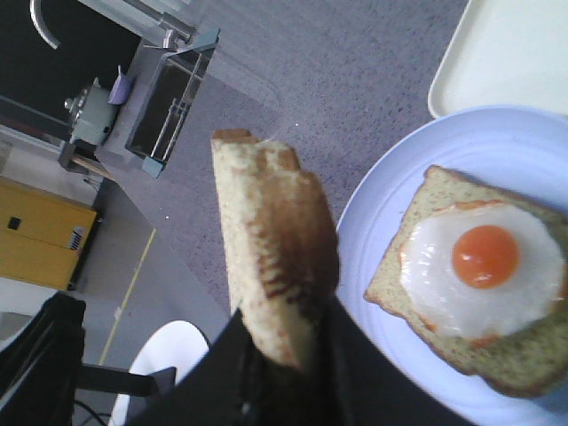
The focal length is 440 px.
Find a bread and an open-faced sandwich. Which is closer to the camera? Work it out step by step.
Bread: at (274, 257), depth ≈ 7.7 cm
Open-faced sandwich: at (479, 280), depth ≈ 24.1 cm
Compare the depths: 7.7 < 24.1
Closer: bread
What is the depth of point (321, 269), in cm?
8.0
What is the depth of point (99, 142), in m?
1.690
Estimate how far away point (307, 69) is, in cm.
57.8
